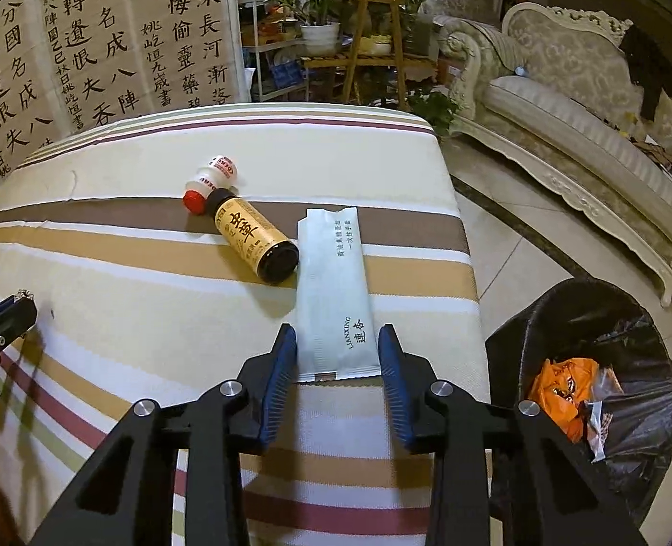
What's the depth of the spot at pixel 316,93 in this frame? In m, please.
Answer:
1.319 meters
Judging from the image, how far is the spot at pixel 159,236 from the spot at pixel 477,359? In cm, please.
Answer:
19.4 centimeters
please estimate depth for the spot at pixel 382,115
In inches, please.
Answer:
10.6 inches
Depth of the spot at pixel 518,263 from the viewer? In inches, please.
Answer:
37.3 inches
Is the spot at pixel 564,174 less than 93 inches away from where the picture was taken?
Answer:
yes
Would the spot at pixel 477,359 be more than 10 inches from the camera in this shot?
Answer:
no
